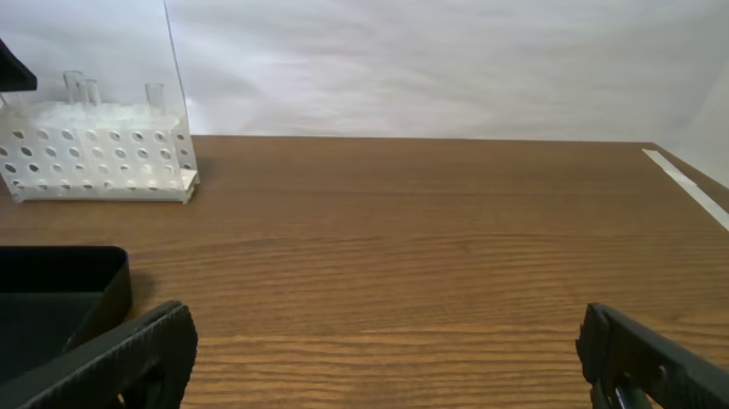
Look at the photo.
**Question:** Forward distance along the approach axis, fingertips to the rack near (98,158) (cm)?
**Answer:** approx. 31.0 cm

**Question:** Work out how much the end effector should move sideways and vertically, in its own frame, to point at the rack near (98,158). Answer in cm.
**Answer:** left 30.8 cm / down 8.1 cm

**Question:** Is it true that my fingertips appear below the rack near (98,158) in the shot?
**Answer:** yes

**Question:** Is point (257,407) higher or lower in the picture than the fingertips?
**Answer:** lower

